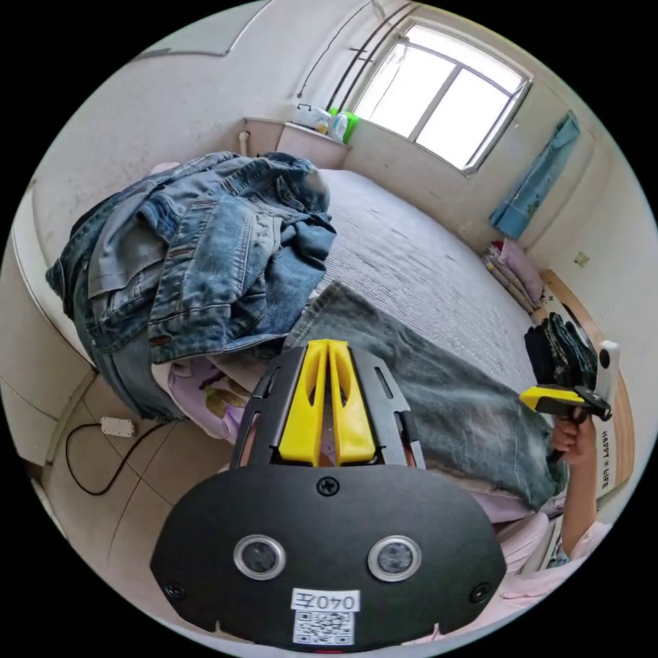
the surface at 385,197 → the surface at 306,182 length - 51.1 inches
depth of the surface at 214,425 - 8.8 inches
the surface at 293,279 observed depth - 13.2 inches
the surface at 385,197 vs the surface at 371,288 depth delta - 37.8 inches
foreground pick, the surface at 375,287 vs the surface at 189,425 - the surface at 375,287
